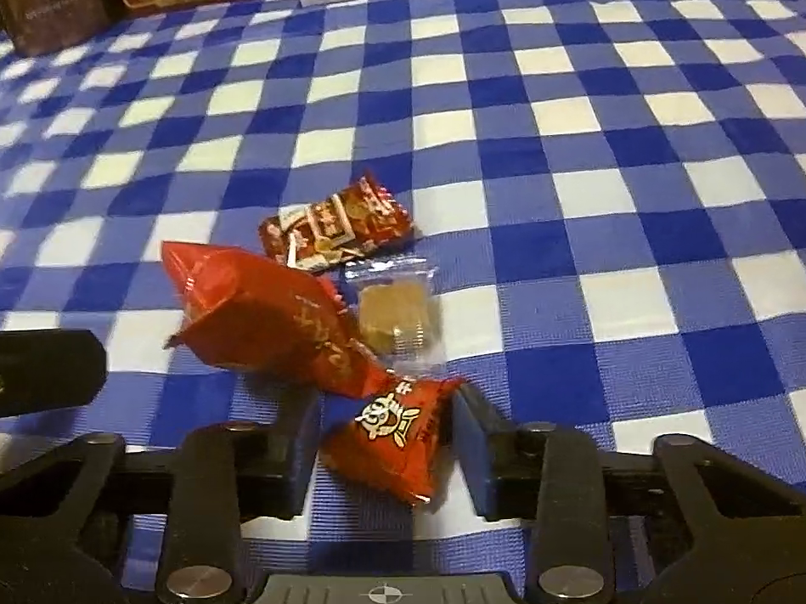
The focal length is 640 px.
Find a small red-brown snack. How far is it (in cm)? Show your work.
Pixel: (359, 220)
Edge pixels: (322, 201), (349, 260)
Apparent span = √((349 − 322)² + (260 − 201)²) = 65 px
Real span ≈ 2.4 cm
Depth = focal length × real span / apparent span = 640 × 2.4 / 65 = 23.6 cm
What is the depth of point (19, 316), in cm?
22.7
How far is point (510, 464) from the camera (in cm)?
9.6
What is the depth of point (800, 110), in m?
0.249
